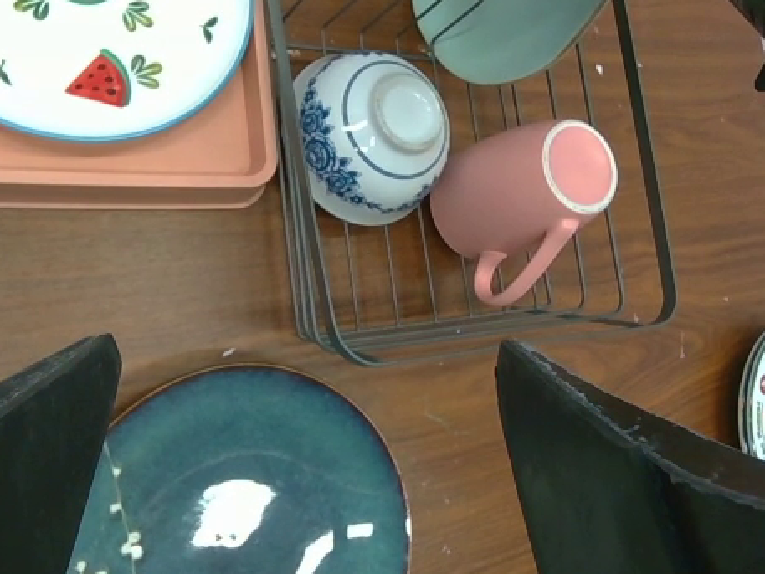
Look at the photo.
Which side of the frame, left or right, is free of the pink mug? left
If the dark teal plate at pixel (246,514) were pushed sideways toward the image's middle, would it go left or right? right
